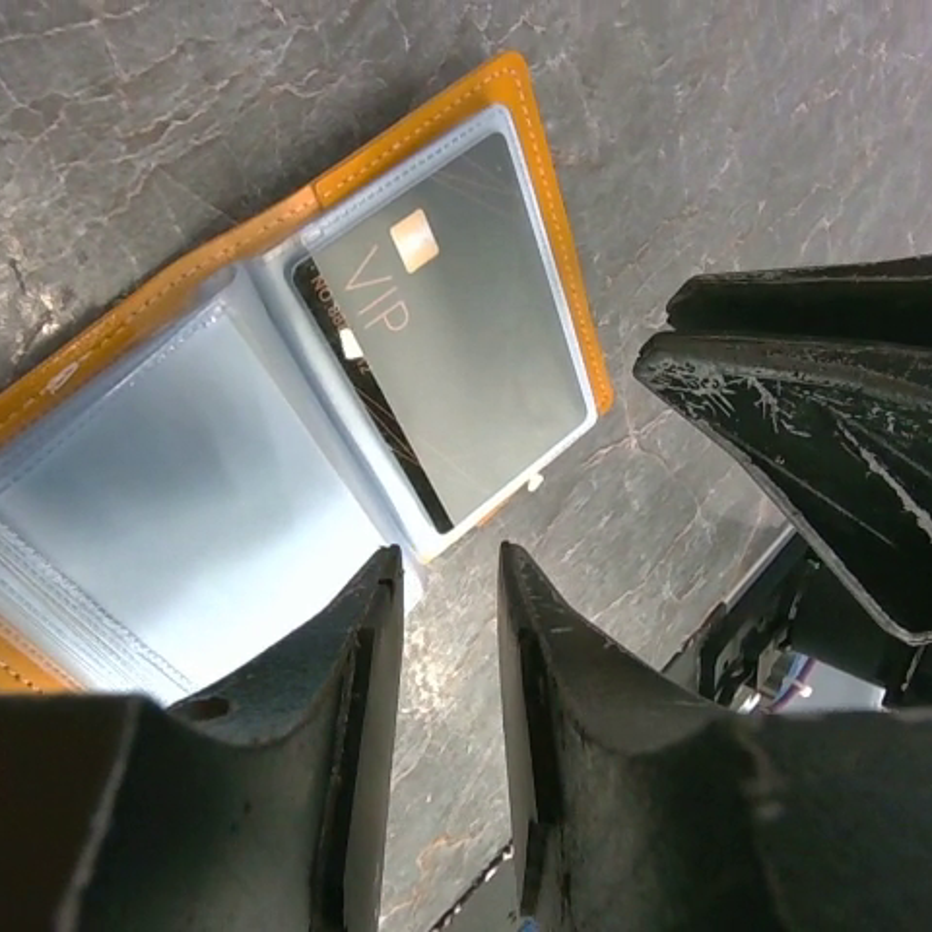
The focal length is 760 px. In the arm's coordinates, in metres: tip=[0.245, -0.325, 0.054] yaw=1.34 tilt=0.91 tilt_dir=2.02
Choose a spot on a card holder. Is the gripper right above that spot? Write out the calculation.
Card holder: pixel (160, 503)
Where the gripper would land: (352, 524)
Error right in the image ≈ -0.041 m
Error up in the image ≈ 0.016 m
Image right, in the arm's axes = (cos(yaw), sin(yaw)) = (cos(1.34), sin(1.34)) = (0.229, 0.973)
Image up, in the arm's axes = (-sin(yaw), cos(yaw)) = (-0.973, 0.229)
Move = error right * image right + error up * image up = -0.041 * (0.229, 0.973) + 0.016 * (-0.973, 0.229) = (-0.025, -0.036) m
Goal = tip + move = (0.245, -0.325) + (-0.025, -0.036) = (0.220, -0.361) m
Length of the move = sqrt((-0.025)^2 + (-0.036)^2) = 0.044 m
Lined up (within 0.02 m)? 0.044 >= 0.02, so no
